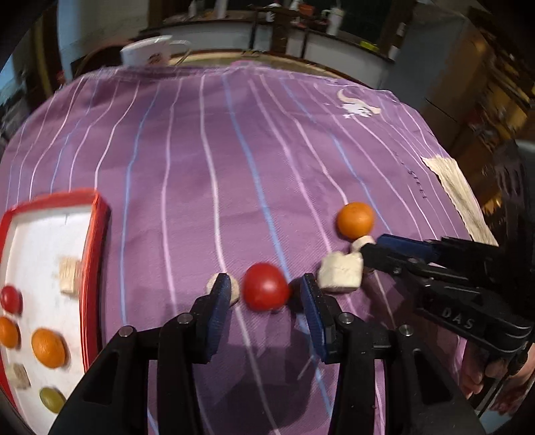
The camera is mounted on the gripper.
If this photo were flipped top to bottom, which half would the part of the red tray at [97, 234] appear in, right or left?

left

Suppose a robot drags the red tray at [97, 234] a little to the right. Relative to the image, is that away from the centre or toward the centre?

toward the centre

